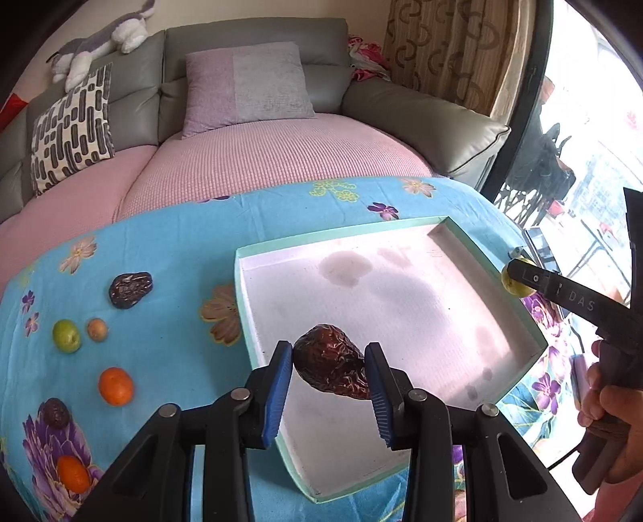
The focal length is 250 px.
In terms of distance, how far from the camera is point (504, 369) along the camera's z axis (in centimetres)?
20.5

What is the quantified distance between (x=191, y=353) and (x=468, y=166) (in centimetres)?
71.2

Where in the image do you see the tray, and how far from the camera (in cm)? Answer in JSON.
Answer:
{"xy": [535, 337], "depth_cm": 21.1}

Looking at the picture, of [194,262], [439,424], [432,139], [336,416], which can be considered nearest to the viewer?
[439,424]

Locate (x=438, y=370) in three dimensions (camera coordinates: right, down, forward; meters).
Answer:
(0.104, 0.081, 0.203)

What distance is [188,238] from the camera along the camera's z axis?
27.7cm

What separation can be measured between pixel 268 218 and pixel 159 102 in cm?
81.7

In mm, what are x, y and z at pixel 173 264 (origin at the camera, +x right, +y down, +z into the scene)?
(-179, -22, 250)

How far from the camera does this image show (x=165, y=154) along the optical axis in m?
0.468

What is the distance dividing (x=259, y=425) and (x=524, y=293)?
0.187 m

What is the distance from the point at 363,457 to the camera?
15.2 cm

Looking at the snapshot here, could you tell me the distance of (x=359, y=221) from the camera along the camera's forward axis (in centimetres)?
32.7

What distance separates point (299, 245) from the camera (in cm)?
25.9

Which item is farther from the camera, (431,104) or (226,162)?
(431,104)

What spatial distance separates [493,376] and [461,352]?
49 mm

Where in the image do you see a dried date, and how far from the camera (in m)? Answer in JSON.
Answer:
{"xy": [332, 368], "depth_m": 0.104}

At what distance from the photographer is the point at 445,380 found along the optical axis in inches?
7.74

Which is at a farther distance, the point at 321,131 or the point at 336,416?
the point at 321,131

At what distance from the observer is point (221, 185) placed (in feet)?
1.238
